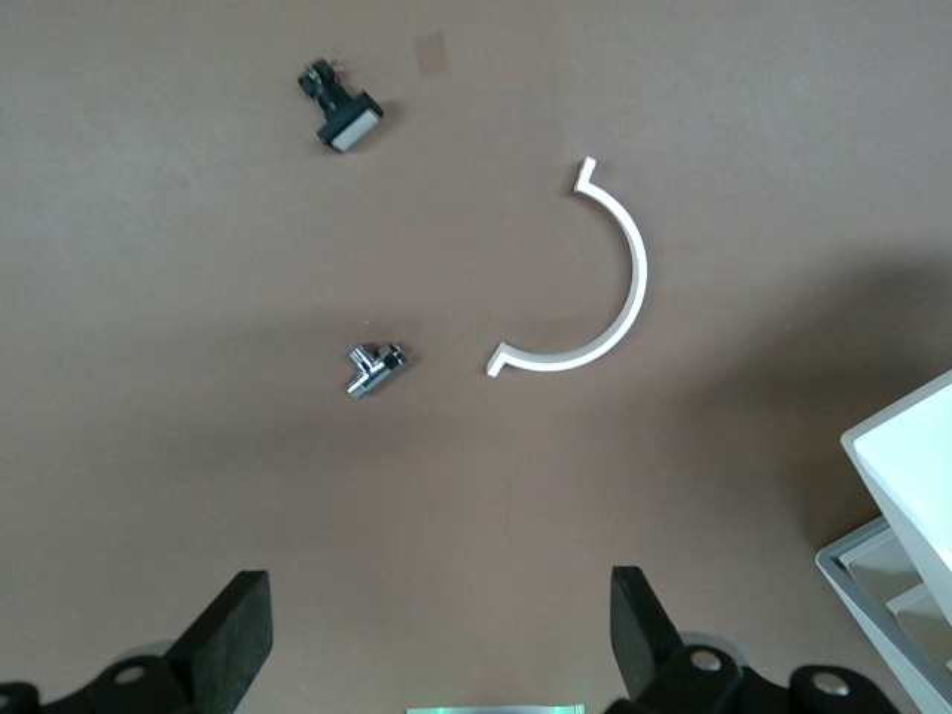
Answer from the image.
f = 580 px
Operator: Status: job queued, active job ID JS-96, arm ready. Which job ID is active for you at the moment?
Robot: JS-96
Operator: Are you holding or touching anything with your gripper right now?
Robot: No, nothing
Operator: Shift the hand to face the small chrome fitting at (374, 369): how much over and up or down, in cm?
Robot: About 8.3 centimeters left and 2.7 centimeters up.
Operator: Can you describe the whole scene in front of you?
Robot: I'm looking down at a plain brownish-grey surface with a few separate objects on it: a dark T-shaped part, a small shiny metal fitting and a curved strip with bent ends. Part of a pale container with compartments shows at the right edge. My two dark gripper fingers reach in from the bottom.
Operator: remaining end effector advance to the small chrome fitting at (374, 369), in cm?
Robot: Roughly 34.0 centimeters.
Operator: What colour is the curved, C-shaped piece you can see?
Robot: White
